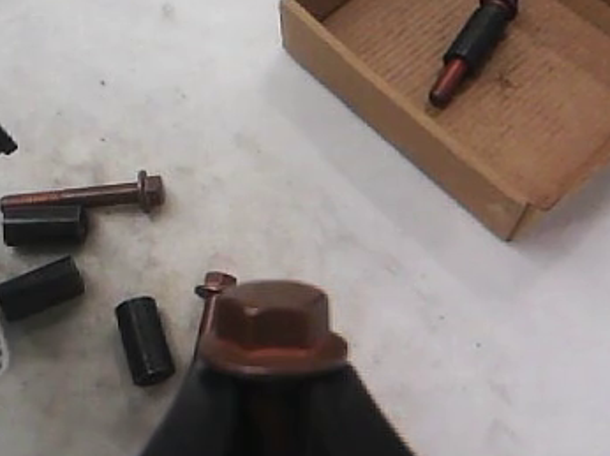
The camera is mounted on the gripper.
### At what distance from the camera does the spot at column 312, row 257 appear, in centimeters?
approx. 39.4 centimeters

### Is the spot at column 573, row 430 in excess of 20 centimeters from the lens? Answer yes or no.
yes

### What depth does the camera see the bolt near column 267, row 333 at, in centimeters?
approx. 10.9 centimeters

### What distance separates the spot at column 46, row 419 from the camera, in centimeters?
approx. 35.8 centimeters

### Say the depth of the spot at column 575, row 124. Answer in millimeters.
approx. 428 millimeters

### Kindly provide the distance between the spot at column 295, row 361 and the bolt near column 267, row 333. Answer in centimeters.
approx. 0.5 centimeters

